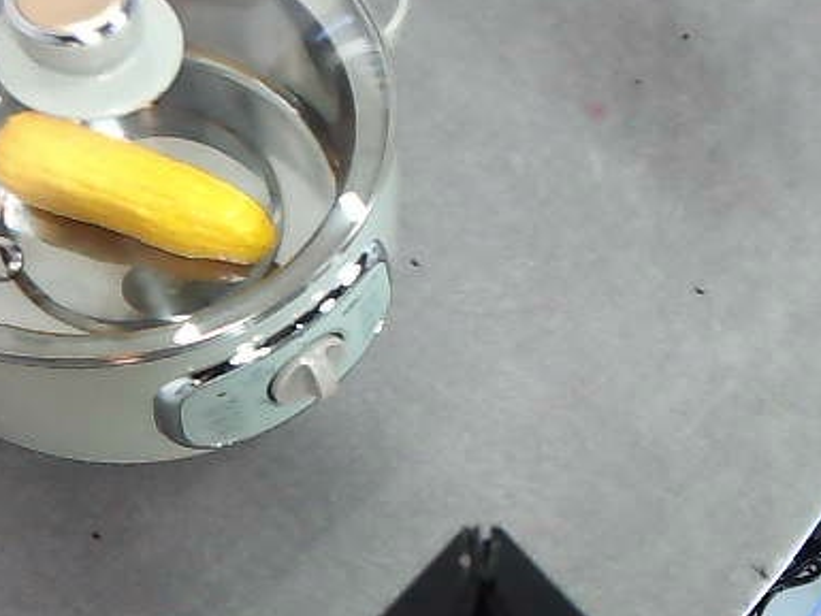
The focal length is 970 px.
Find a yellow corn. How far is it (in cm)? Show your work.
Pixel: (131, 186)
Opposite edges: (119, 234), (148, 147)
Size in the image = sqrt((148 - 119)**2 + (234 - 147)**2) = 92 px
True size ~ 4.2 cm
Depth = focal length * true size / size in the image = 970 * 4.2 / 92 = 44.3 cm
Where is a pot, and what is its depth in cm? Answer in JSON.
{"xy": [82, 397], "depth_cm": 38.1}
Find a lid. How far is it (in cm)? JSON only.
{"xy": [94, 35], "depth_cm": 34.5}
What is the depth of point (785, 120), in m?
0.627
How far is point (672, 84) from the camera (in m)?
0.626
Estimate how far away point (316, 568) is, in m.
0.477
